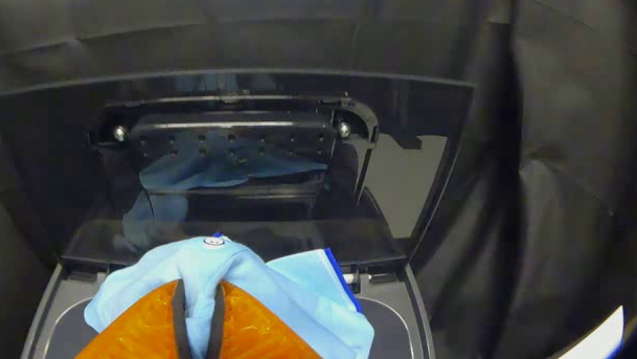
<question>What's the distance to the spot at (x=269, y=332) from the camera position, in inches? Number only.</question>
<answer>4.2</answer>
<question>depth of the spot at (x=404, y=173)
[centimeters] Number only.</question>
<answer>23.4</answer>
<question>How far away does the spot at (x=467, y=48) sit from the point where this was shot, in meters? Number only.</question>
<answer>0.760</answer>
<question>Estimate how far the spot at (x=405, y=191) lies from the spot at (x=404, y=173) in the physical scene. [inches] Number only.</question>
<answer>0.7</answer>
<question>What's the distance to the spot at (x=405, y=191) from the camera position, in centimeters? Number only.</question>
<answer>24.5</answer>
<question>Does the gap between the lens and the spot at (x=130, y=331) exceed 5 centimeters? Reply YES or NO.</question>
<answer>YES</answer>
